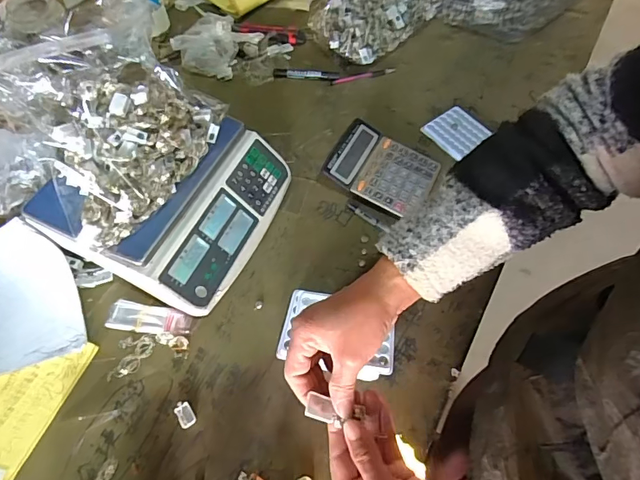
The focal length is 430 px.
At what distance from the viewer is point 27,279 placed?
59.1 centimetres

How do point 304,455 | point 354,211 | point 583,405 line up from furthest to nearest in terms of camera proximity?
point 354,211 > point 304,455 > point 583,405

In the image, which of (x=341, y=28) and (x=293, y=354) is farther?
(x=341, y=28)

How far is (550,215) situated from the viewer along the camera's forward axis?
36.2 cm

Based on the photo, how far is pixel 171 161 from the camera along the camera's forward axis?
1.861 feet

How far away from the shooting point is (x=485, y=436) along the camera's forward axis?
0.51 m

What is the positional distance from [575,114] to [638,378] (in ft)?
0.78

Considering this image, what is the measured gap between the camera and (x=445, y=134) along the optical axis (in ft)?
2.55

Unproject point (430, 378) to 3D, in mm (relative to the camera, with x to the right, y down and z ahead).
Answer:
(143, 181, 573)

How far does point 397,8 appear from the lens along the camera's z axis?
2.735 ft

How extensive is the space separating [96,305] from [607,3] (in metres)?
1.19

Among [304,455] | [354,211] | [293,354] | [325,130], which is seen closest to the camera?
[293,354]

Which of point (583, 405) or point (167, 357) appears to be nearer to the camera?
point (583, 405)

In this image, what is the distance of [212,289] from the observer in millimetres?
584

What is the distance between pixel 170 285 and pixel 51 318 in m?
0.19

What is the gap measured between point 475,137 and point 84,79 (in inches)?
24.27

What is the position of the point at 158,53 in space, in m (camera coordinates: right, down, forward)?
(-0.328, -0.377, 0.860)

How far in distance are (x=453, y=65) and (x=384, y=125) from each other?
0.22 metres

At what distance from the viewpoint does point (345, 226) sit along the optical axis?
0.69 meters

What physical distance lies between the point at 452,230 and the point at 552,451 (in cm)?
18.6

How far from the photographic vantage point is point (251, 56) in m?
0.85

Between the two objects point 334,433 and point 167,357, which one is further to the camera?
point 167,357

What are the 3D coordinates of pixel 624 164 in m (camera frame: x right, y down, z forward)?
(0.233, -0.058, 0.345)
